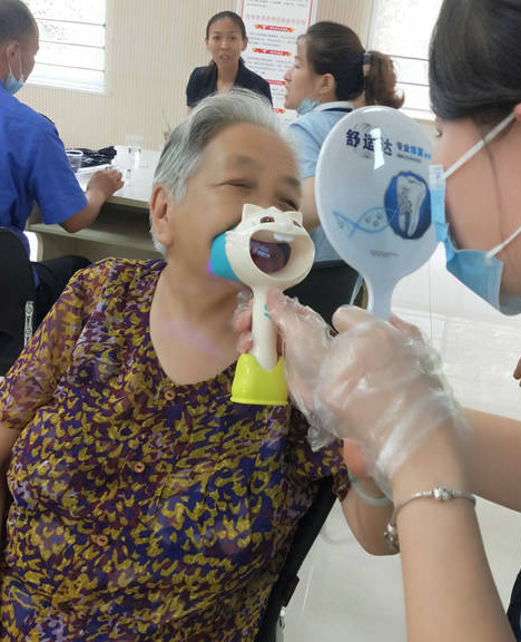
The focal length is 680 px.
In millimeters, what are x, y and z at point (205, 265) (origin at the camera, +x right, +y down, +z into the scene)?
(-97, -97, 1190)

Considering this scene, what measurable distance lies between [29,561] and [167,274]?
21.2 inches

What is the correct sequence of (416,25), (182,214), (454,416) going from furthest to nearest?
(416,25) → (182,214) → (454,416)

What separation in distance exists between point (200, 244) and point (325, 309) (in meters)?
0.74

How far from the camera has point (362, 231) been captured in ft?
3.30

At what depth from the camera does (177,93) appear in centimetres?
683

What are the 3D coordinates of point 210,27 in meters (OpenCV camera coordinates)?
(-0.33, -1.94, 4.47)

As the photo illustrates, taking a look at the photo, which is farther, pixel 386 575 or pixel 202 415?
pixel 386 575

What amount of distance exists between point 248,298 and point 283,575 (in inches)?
18.5

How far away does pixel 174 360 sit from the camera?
1.18 metres

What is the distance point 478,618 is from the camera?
24.5 inches

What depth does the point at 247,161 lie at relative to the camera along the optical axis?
3.94 feet

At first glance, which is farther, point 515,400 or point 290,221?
point 515,400

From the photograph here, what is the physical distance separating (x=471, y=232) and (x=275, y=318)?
11.3 inches

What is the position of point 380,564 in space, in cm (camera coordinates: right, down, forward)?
(38, 78, 218)

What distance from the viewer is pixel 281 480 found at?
3.64 ft

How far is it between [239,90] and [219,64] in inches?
136

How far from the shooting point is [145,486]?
109 cm

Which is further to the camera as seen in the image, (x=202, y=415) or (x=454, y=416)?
(x=202, y=415)

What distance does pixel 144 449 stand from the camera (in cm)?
110

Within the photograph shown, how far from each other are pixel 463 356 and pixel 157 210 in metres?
3.14

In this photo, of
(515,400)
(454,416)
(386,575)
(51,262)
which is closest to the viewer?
(454,416)

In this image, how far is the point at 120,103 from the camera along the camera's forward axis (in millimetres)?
7022
